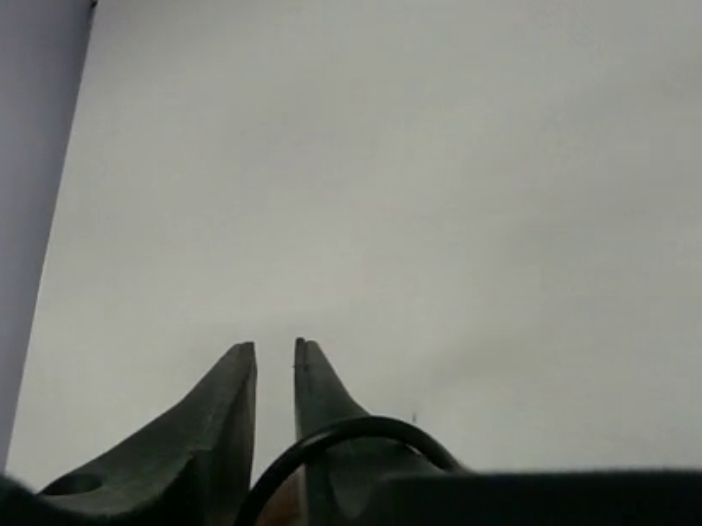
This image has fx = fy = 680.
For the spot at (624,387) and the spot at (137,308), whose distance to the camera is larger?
the spot at (137,308)

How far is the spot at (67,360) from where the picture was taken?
about 55.7 cm

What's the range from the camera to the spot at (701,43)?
about 29.3 cm

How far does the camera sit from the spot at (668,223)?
about 28.1 cm

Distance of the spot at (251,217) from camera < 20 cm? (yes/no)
no

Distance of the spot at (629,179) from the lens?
about 29.6 cm

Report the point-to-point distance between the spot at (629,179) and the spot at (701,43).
about 6.3 cm

